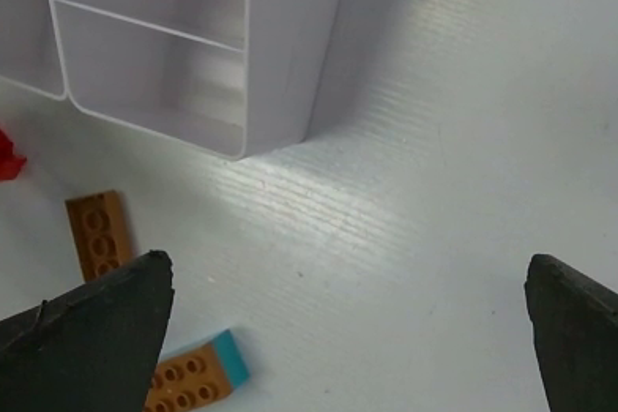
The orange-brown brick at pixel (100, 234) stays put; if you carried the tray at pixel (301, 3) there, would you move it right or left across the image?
left

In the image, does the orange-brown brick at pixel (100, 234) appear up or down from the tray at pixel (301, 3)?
down

